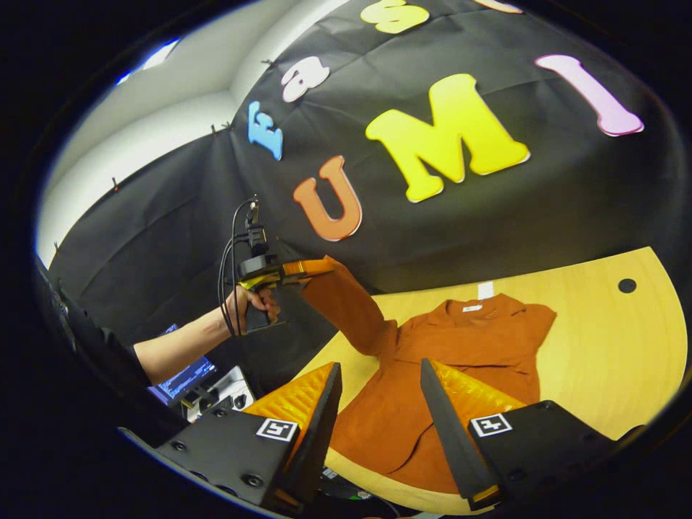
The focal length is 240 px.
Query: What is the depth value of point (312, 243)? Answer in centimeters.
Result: 97.2 cm
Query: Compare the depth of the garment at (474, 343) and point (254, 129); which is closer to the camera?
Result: The garment at (474, 343)
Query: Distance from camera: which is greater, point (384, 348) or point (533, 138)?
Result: Point (384, 348)
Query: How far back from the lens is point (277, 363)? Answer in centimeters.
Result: 127.2 cm
